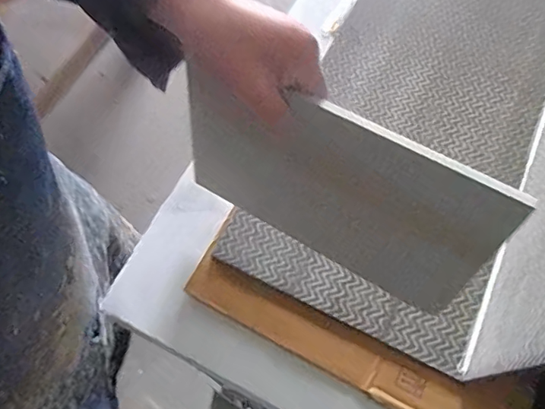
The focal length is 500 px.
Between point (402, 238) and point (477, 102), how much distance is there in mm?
332

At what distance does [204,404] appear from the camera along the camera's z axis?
1.307 meters

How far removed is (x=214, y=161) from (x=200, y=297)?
154mm

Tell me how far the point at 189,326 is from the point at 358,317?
0.182 metres

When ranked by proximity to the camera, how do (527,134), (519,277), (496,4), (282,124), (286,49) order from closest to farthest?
(286,49) < (282,124) < (519,277) < (527,134) < (496,4)

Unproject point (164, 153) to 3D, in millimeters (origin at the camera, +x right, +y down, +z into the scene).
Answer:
(-325, -152, 1497)

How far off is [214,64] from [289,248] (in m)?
0.247

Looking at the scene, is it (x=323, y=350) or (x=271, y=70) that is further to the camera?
(x=323, y=350)

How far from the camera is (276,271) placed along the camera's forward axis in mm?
559

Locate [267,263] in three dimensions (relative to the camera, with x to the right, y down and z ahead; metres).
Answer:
(-0.005, 0.066, 0.562)

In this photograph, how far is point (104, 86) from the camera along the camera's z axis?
1.500 m

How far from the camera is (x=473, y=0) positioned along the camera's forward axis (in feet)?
2.756

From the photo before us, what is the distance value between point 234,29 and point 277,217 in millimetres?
215

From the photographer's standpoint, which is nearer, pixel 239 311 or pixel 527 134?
pixel 239 311

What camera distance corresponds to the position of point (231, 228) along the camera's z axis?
579mm

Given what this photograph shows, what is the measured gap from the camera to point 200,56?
15.63 inches

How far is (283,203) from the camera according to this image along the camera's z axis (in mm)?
492

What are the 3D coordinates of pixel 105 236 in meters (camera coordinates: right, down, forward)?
(-0.215, 0.042, 0.637)

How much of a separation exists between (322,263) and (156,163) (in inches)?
40.80

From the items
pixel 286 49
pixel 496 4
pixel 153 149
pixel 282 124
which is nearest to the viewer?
pixel 286 49

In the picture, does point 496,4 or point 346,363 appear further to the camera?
point 496,4

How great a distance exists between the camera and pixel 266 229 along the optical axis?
0.579 m

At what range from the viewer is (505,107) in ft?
2.216
